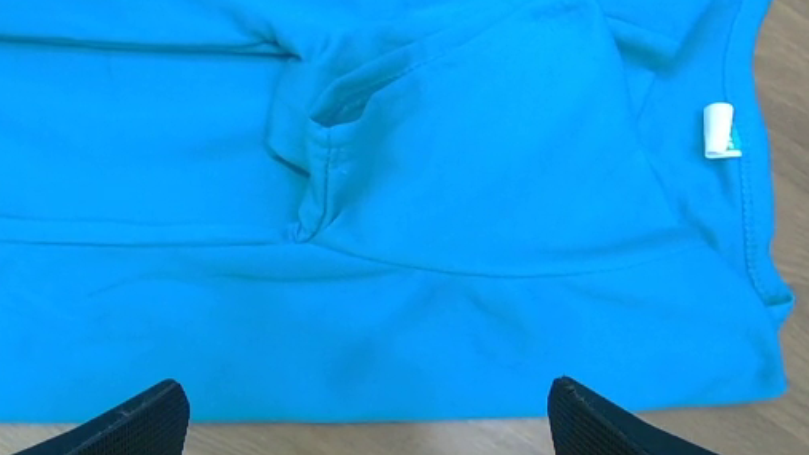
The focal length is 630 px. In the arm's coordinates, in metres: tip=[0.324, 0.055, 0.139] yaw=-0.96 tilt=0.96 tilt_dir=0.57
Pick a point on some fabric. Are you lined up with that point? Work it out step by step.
Fabric: pixel (378, 173)
Spot straight below the gripper: (358, 382)
Gap right in the image ≈ 0.009 m
Gap up in the image ≈ 0.090 m
Image right, in the arm's axes = (cos(yaw), sin(yaw)) = (cos(-0.96), sin(-0.96)) = (0.574, -0.819)
Image up, in the arm's axes = (-sin(yaw), cos(yaw)) = (0.819, 0.574)
Move = gap right × image right + gap up × image up = 0.009 × (0.574, -0.819) + 0.090 × (0.819, 0.574) = (0.079, 0.044) m
Goal = tip + move = (0.324, 0.055) + (0.079, 0.044) = (0.403, 0.099) m
Distance to move = √(0.079² + 0.044²) = 0.090 m
Lined up (within 0.02 m)? 0.090 ≥ 0.02, so no
